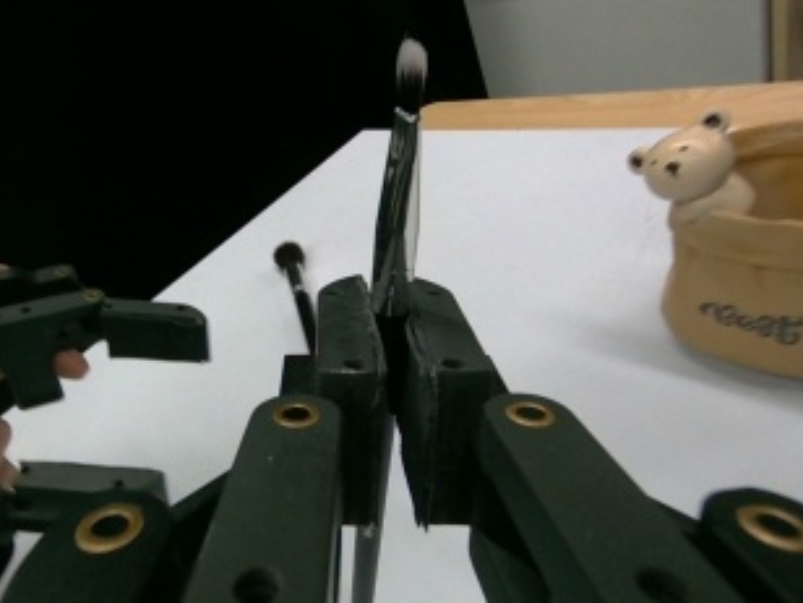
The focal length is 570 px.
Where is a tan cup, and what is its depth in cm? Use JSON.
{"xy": [778, 278], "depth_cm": 19.1}
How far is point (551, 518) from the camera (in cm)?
5.4
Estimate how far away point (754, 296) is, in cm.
20.0
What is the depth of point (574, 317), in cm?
29.0
